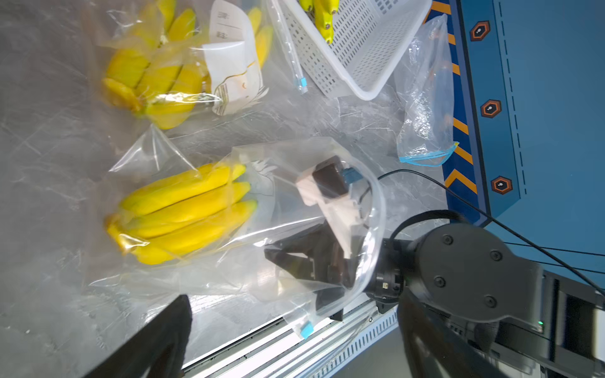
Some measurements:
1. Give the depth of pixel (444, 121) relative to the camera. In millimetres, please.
523
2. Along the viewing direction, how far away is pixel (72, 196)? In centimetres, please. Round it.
25
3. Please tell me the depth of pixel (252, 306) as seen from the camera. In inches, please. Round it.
14
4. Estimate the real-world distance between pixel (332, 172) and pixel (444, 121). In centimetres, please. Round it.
49
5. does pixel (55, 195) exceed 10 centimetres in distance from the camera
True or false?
true
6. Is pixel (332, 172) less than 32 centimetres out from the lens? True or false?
true
